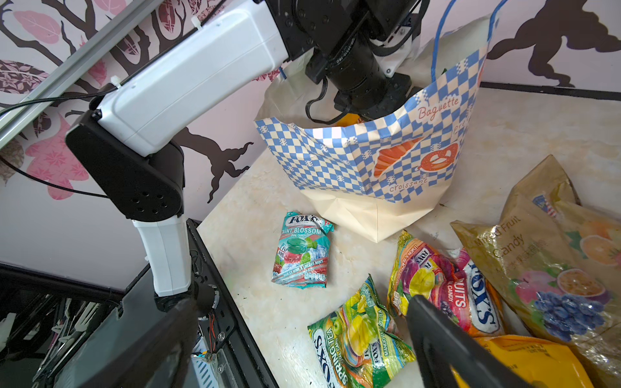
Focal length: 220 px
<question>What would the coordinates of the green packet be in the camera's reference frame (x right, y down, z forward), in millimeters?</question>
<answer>(86, 221, 303)</answer>
